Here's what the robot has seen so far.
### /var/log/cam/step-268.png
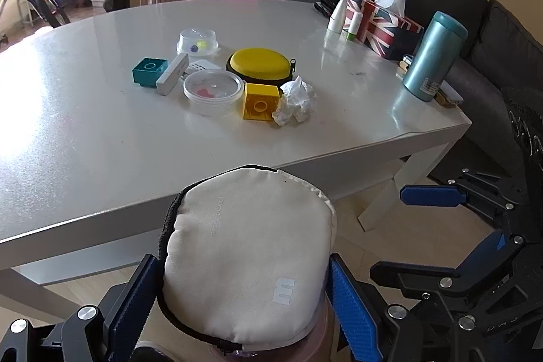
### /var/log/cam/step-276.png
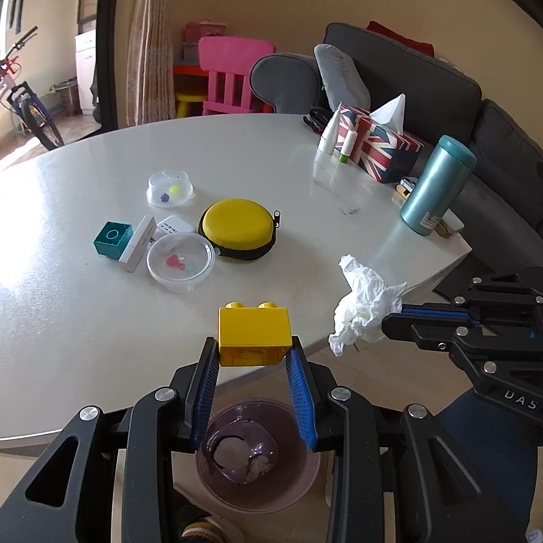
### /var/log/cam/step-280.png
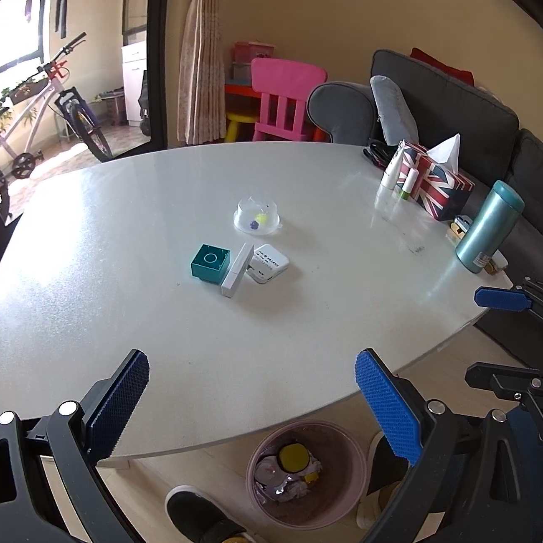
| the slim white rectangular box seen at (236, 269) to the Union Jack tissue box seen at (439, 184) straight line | 0.43m. |
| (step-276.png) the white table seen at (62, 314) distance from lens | 0.19m. |
